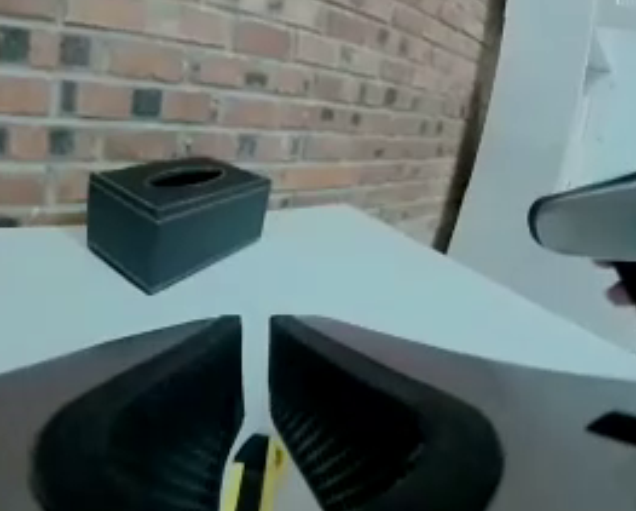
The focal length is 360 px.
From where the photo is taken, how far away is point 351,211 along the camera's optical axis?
716 mm

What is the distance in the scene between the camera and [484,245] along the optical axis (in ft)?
3.497

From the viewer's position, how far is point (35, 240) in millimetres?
359

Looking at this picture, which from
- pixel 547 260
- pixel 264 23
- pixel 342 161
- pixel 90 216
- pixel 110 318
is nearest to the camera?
pixel 110 318

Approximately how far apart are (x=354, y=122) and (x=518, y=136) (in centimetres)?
52.6

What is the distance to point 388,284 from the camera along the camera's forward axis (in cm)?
49.6

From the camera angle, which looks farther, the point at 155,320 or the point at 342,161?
the point at 342,161

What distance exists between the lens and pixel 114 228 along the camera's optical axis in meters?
0.343

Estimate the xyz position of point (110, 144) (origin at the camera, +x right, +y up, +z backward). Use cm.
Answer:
(-26.8, 13.3, -40.6)

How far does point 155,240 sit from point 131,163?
0.188m

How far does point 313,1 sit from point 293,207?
14.82 inches

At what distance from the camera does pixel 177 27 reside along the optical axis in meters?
0.383

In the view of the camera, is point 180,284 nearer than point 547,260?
Yes

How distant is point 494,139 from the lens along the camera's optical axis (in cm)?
96.8

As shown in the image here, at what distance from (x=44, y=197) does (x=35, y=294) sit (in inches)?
6.30

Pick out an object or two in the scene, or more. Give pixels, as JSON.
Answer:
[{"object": "knife", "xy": [243, 504]}]

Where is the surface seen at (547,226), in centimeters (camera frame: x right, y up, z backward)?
(10.3, 0.8, -15.8)

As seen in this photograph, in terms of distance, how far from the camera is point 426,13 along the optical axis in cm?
70.4
